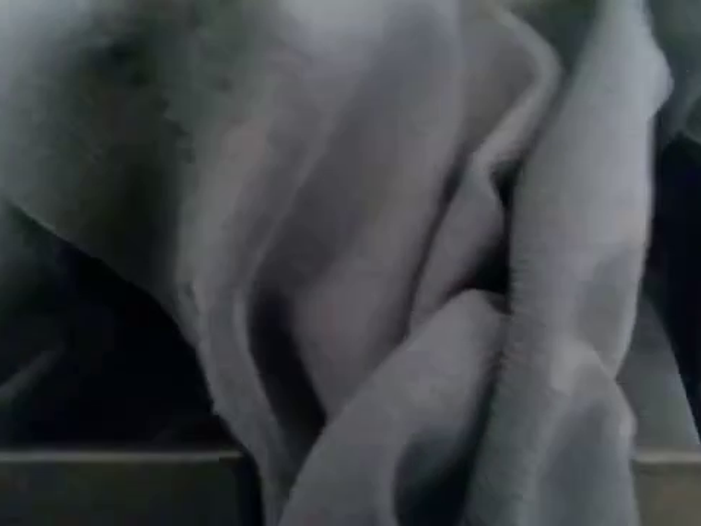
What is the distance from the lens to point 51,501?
34 mm

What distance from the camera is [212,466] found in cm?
3.4

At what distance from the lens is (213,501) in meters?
0.04

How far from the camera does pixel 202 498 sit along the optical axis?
0.04m
